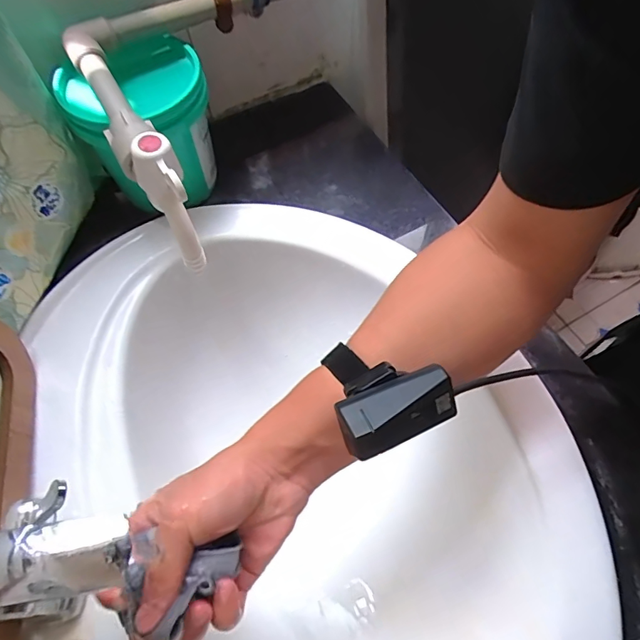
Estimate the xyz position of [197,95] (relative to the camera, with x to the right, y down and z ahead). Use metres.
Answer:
(-0.109, -0.200, 0.414)

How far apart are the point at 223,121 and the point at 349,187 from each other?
0.19 metres

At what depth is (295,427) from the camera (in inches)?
11.83

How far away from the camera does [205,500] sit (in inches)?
10.62

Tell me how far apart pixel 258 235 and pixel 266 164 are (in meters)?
0.11

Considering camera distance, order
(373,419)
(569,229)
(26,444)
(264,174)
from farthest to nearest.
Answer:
(264,174) → (26,444) → (569,229) → (373,419)

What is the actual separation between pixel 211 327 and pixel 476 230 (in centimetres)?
28.0

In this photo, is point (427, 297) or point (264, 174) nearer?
point (427, 297)

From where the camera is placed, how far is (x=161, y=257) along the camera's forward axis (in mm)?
470

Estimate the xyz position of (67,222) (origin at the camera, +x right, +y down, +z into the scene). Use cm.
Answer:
(-24.1, -9.3, 44.5)

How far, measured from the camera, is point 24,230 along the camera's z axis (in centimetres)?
40.4

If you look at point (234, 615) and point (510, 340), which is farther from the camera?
point (510, 340)

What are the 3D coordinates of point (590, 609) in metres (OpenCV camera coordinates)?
(0.190, 0.204, 0.328)

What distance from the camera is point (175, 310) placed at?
463 millimetres

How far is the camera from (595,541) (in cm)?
34.4

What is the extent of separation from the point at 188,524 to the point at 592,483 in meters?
0.30

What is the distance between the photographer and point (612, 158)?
10.19 inches

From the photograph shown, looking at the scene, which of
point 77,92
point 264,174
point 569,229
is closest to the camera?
point 569,229

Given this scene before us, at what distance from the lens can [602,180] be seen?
0.27 m

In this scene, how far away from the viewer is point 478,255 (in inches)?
12.06

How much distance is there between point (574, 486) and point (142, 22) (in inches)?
20.91

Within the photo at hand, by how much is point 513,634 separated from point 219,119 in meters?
0.60

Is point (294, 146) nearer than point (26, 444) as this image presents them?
No
